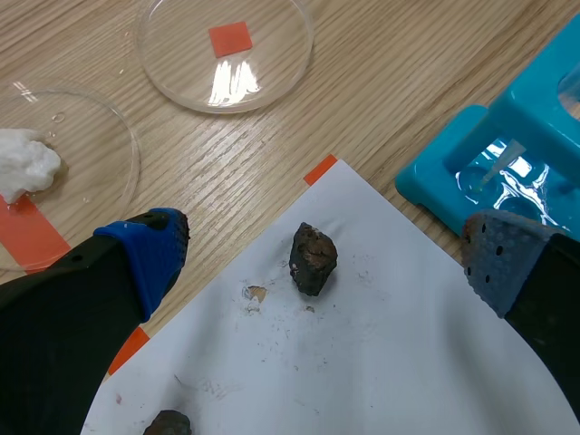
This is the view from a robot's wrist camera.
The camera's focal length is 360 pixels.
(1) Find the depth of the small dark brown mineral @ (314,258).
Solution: Roughly 5.4 inches
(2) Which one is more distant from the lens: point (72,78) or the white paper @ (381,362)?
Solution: Point (72,78)
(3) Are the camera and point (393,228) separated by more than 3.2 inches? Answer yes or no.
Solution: Yes
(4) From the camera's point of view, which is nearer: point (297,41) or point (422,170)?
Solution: Point (422,170)
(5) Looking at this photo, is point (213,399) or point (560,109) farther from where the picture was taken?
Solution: Point (213,399)
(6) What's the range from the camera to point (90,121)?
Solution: Roughly 6.8 inches
